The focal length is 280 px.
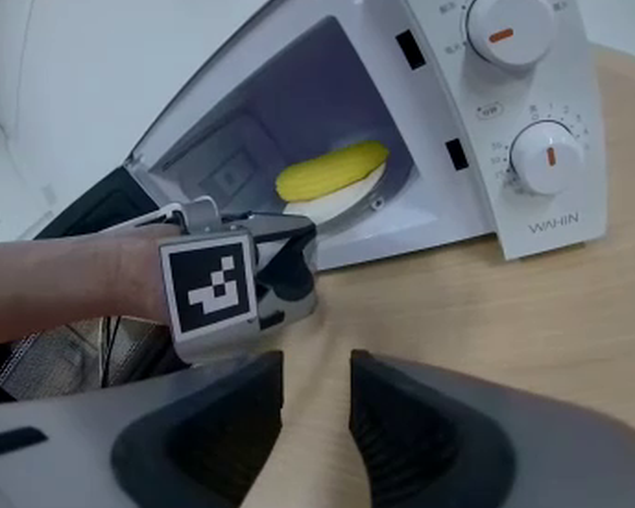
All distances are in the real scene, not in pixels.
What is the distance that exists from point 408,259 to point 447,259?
0.127 ft

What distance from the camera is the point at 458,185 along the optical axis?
18.6 centimetres

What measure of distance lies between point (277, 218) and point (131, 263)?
0.400 ft

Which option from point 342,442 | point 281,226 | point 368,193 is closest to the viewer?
point 342,442

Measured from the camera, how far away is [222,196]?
1.297ft

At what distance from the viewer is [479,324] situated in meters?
0.17

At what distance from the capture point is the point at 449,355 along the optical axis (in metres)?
0.17

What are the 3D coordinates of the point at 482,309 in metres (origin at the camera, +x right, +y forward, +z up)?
(0.111, 0.174, -0.040)

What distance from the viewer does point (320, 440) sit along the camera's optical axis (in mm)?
176

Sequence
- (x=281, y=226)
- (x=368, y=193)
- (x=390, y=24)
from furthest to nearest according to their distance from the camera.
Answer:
(x=368, y=193) > (x=281, y=226) > (x=390, y=24)

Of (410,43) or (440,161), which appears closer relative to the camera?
(410,43)

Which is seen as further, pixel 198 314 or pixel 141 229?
pixel 141 229

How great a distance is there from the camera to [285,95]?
0.40 m

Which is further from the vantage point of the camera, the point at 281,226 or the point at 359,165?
the point at 359,165

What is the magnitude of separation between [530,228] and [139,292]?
0.25m

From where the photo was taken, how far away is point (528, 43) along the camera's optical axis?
81 mm

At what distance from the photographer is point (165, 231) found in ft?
0.59

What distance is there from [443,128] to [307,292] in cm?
14.8

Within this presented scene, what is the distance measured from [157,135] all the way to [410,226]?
25.7 cm

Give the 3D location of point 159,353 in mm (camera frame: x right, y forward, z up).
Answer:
(-175, 286, -115)

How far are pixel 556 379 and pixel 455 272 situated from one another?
0.11m

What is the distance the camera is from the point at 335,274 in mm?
305

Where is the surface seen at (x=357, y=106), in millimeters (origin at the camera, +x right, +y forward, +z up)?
(62, 391, 228)
